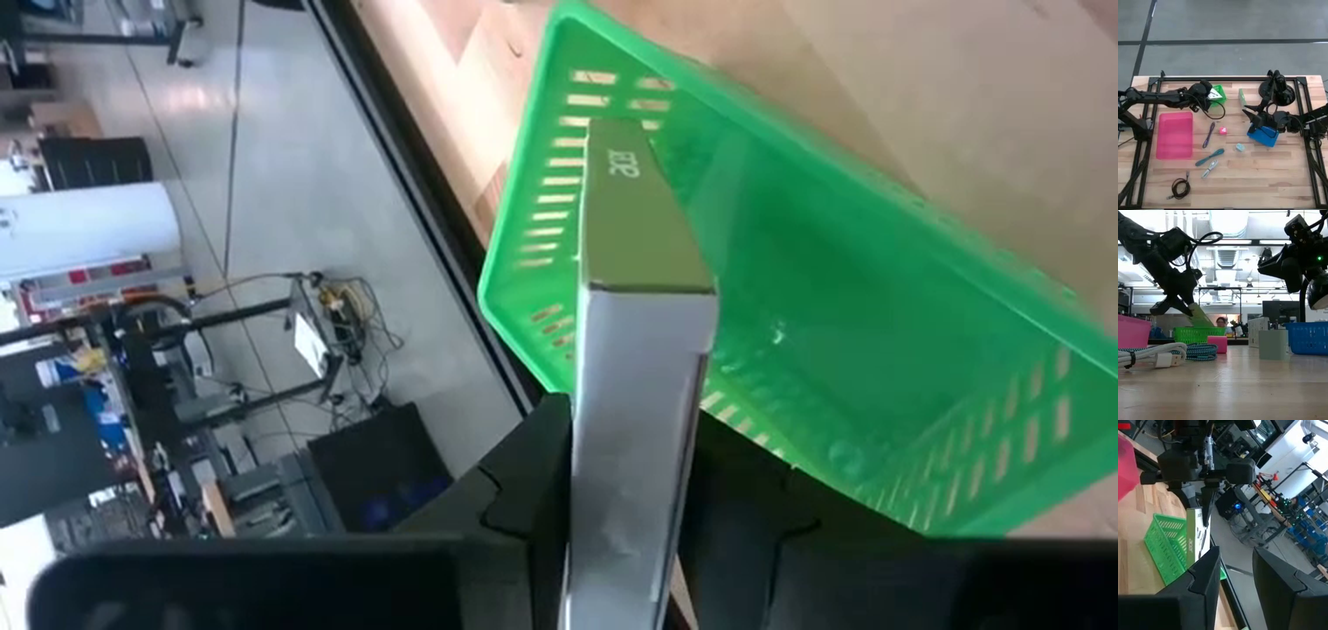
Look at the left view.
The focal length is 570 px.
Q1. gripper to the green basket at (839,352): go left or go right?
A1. Easy: right.

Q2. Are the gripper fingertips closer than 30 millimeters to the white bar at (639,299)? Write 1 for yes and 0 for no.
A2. 0

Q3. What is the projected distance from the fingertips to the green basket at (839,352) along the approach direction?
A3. About 6.8 centimeters.

